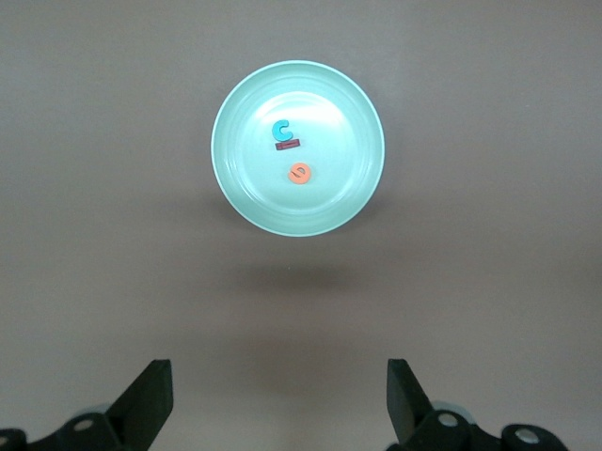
- which is deeper pixel column 352, row 382 or pixel column 227, row 64
- Pixel column 352, row 382.
- what is distance of pixel column 486, row 351 to the camera
I need it in inches.
- Approximately 19.9 inches.
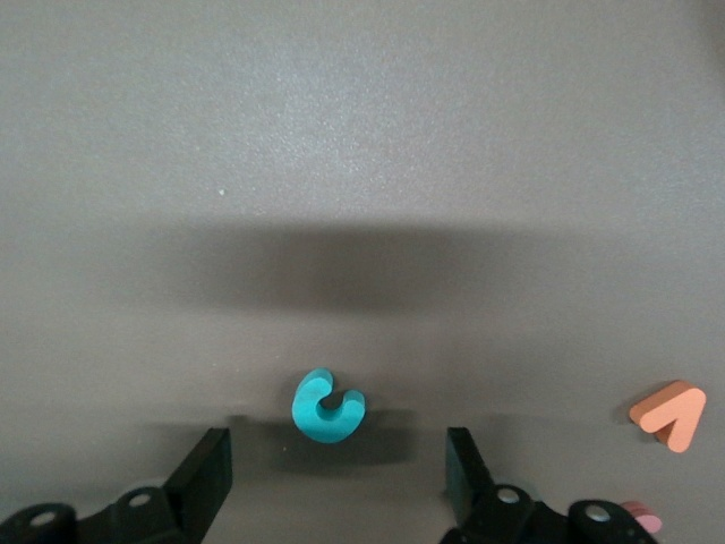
- what is distance of pixel column 167, row 349 to the camera
I need it in inches.
- Approximately 6.1 inches.
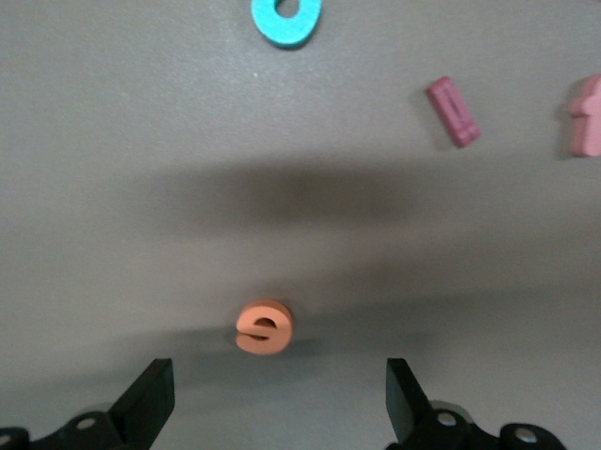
- what is distance of pixel column 438, row 131 to the camera
I need it in inches.
- Approximately 6.0 inches.
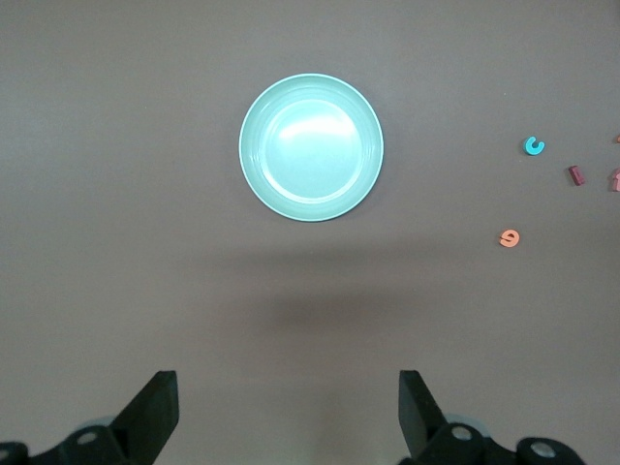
- what is distance of pixel column 504, row 178 to the camera
I need it in inches.
- Approximately 20.9 inches.
